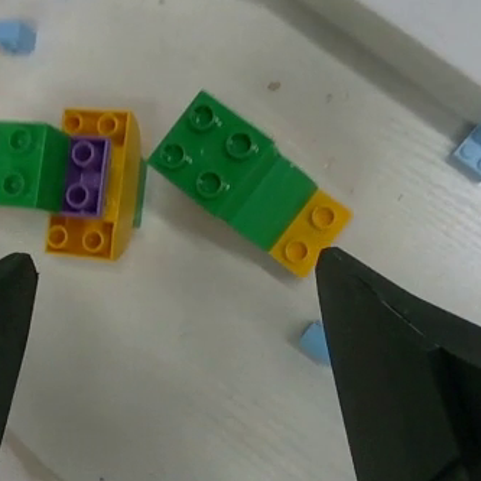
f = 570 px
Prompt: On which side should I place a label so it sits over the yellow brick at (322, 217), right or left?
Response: right

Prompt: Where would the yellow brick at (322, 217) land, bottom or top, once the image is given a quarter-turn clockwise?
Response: bottom

